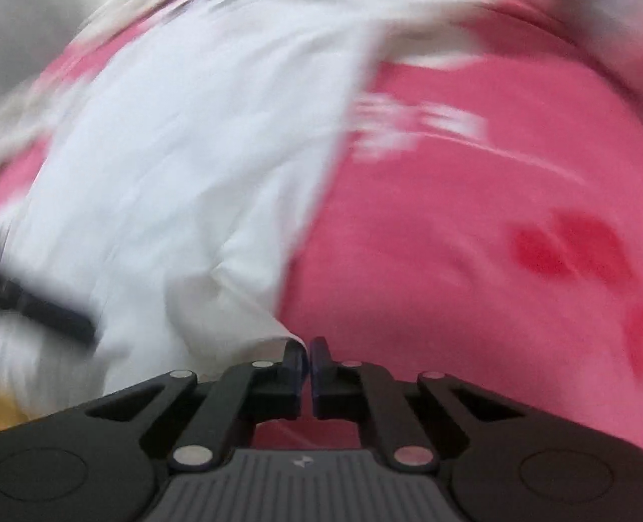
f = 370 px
greater camera distance (the point at 334,132, the point at 515,299) - the point at 334,132
greater camera distance (the point at 339,144, the point at 45,451) - the point at 339,144
greater camera distance (the point at 477,494, the point at 309,263) - the point at 309,263
depth of the point at 234,501 - 0.046 m
estimated 3D distance, the point at 234,501 to the point at 45,451 - 0.039 m
